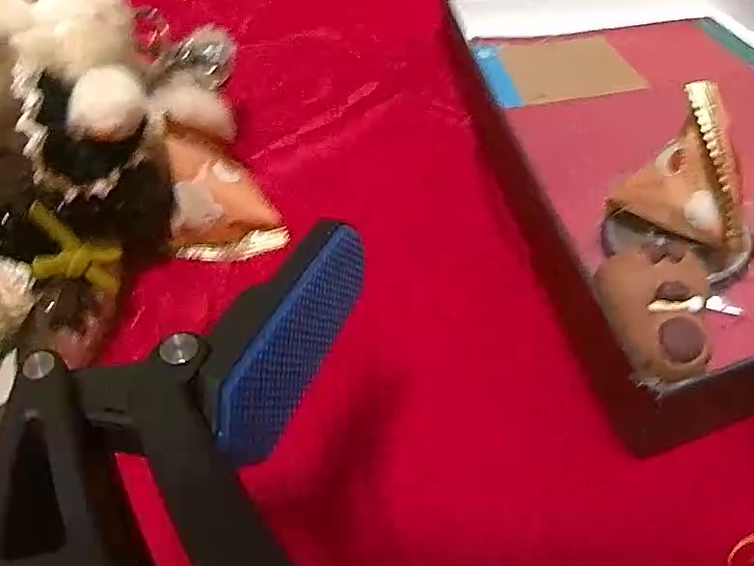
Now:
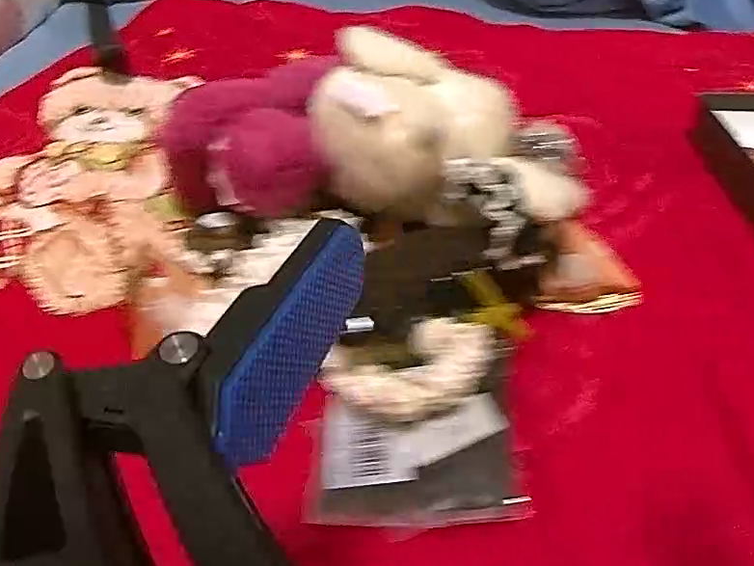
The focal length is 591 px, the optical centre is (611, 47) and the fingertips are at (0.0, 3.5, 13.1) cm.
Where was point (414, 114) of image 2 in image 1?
out of view
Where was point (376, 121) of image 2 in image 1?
out of view
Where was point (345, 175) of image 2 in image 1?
out of view
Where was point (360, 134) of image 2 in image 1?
out of view
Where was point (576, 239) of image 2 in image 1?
[182, 160]
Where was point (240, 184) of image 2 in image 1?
out of view
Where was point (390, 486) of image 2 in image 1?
out of view
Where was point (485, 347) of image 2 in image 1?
[15, 294]
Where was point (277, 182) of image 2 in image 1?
out of view
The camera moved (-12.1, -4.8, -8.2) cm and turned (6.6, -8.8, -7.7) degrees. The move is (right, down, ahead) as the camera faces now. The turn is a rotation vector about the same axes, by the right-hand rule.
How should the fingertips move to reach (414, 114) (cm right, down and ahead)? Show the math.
In image 1: out of view, so can't triangulate
Estimated depth ≈ 23.0 cm
Right of the camera ≈ -8.0 cm
Down from the camera ≈ 2.7 cm
From the fingertips = (right, down, depth) − fingertips = (-8.0, 2.7, 23.0) − (0.0, 3.5, 13.1) = (-8.0, -0.8, 9.9) cm
Between the fingers? no
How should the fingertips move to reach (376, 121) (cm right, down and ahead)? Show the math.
In image 1: out of view, so can't triangulate
Estimated depth ≈ 21.8 cm
Right of the camera ≈ -9.2 cm
Down from the camera ≈ 2.9 cm
From the fingertips = (right, down, depth) − fingertips = (-9.2, 2.9, 21.8) − (0.0, 3.5, 13.1) = (-9.2, -0.6, 8.7) cm
Between the fingers? no
